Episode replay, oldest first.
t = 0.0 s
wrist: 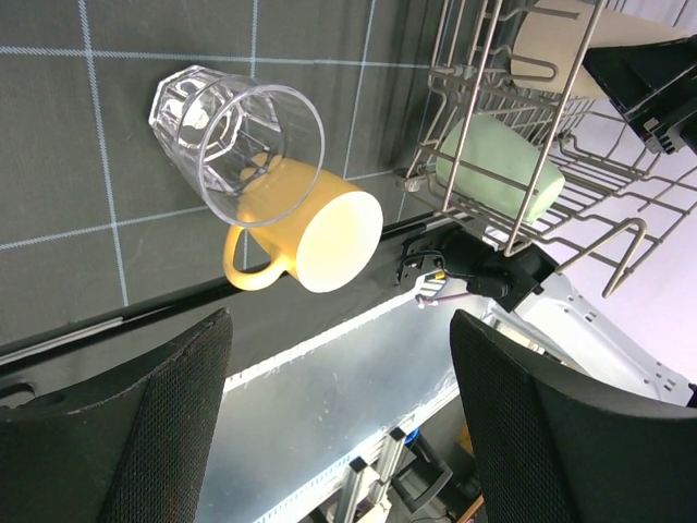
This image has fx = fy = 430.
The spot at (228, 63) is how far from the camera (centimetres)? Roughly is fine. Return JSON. {"value_cm": 29}
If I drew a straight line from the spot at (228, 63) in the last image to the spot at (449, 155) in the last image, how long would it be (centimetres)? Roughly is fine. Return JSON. {"value_cm": 22}
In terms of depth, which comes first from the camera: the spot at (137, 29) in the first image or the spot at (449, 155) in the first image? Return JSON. {"value": "spot at (137, 29) in the first image"}
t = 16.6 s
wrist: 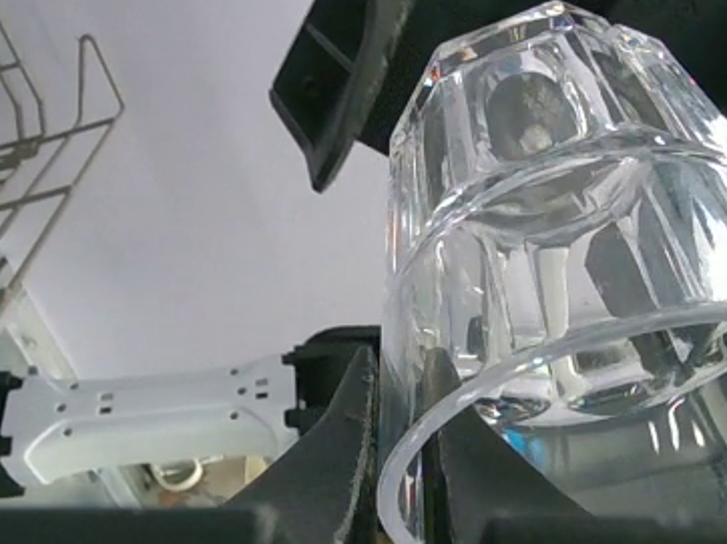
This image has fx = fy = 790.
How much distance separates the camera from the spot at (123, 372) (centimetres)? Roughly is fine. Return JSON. {"value_cm": 91}
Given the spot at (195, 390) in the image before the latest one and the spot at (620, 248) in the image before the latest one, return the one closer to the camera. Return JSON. {"value": "spot at (195, 390) in the image before the latest one"}
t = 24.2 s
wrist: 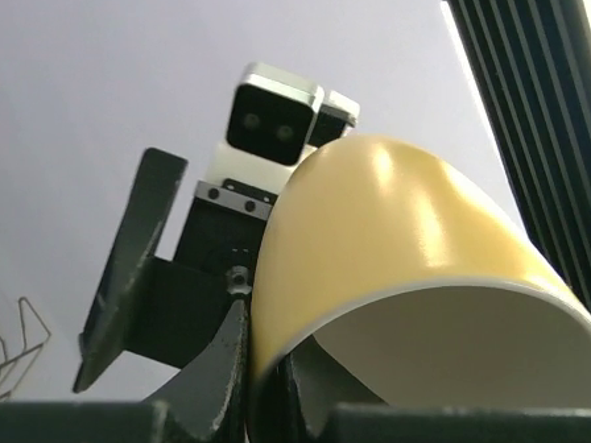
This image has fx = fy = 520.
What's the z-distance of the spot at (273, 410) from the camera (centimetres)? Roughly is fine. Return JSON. {"value_cm": 11}
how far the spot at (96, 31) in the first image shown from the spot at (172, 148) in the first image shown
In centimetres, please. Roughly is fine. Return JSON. {"value_cm": 7}
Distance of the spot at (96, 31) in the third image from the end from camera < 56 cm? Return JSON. {"value": true}
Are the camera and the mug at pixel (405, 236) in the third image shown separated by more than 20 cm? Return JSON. {"value": false}
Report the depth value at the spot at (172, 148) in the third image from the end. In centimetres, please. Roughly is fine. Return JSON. {"value_cm": 25}
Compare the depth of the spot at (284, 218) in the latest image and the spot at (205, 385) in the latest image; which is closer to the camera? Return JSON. {"value": "spot at (205, 385) in the latest image"}
